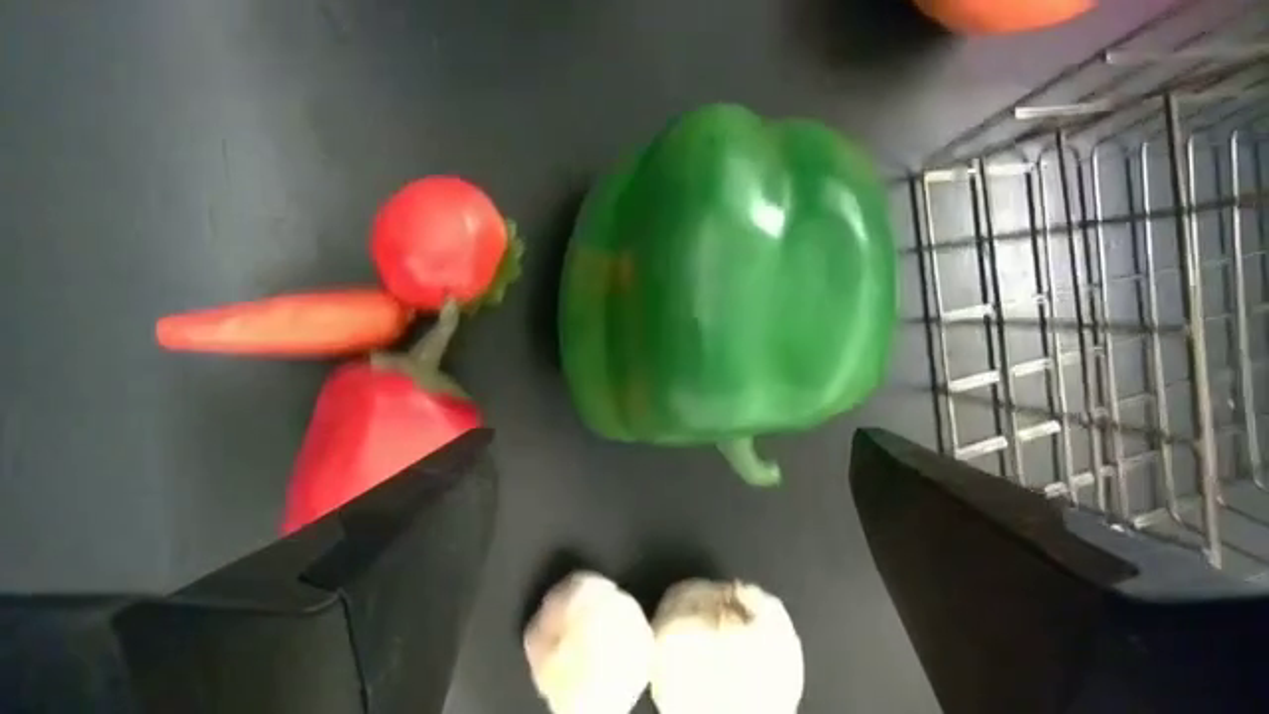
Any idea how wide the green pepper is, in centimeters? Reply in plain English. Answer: Maybe 7.7 cm.
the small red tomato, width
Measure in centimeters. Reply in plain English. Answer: 3.2 cm or so.
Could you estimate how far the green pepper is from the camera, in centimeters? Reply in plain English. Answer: I'd estimate 12.6 cm.
